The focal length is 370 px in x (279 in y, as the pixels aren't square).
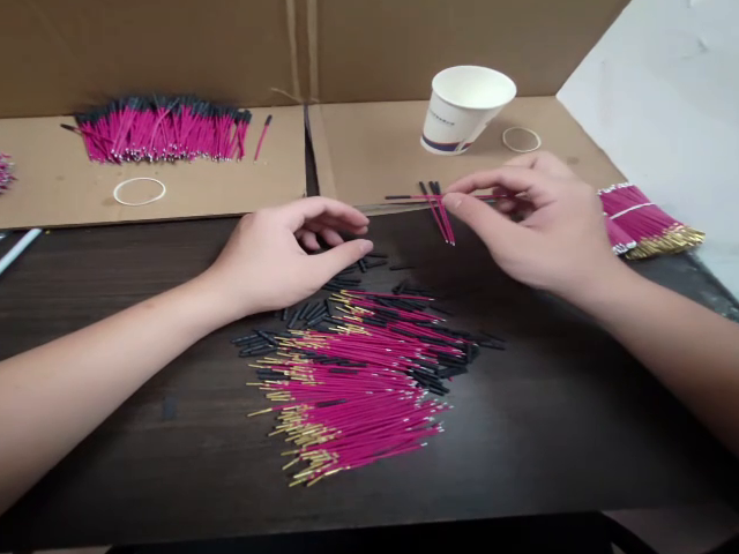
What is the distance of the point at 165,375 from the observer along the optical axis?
265 millimetres

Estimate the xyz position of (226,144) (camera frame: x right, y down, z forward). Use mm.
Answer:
(-151, -184, 362)

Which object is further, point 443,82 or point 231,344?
point 443,82

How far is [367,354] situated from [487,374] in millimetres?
92

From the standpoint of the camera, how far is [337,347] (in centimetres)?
28.4

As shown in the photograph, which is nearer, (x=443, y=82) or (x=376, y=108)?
(x=443, y=82)

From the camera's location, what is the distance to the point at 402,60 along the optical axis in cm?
38.1

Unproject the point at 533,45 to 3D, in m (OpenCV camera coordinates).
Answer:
(0.173, -0.323, 0.391)

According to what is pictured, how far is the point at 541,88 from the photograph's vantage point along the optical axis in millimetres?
446

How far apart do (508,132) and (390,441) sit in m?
0.425

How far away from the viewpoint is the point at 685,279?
0.361 m

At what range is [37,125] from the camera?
0.350 m

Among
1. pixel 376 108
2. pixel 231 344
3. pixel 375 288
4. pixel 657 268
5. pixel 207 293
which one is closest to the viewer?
pixel 207 293

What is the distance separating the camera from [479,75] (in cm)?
32.8

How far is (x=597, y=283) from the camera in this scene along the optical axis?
25.2cm

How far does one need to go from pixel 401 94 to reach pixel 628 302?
367 mm

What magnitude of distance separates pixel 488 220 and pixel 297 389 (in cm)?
20.8

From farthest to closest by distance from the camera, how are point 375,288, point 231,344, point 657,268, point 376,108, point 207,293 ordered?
1. point 376,108
2. point 657,268
3. point 375,288
4. point 231,344
5. point 207,293

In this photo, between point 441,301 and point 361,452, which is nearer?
point 361,452

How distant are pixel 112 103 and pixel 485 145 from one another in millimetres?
408

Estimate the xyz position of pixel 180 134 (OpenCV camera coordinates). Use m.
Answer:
(-0.193, -0.190, 0.344)

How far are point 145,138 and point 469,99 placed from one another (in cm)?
31.4

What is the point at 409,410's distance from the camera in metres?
0.269
